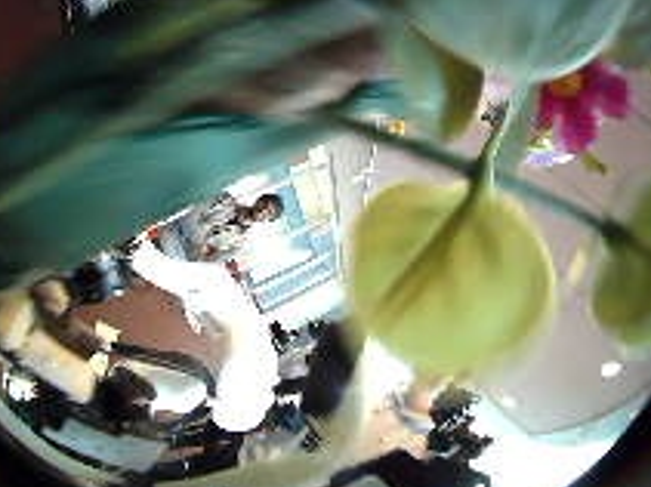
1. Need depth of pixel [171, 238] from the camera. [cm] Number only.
118.5
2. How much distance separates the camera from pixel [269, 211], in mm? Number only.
1436
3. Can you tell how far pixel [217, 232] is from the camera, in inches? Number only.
52.1
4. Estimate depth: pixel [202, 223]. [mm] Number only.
1248
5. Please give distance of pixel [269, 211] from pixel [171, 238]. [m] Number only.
0.605
